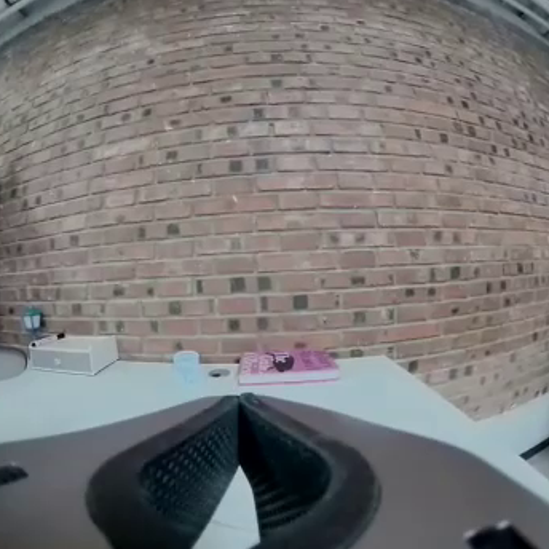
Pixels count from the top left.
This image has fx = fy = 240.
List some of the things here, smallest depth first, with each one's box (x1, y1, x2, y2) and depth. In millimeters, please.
- pink book: [238, 350, 340, 385], 558 mm
- white box: [29, 335, 118, 375], 582 mm
- light blue cup: [172, 351, 201, 383], 604 mm

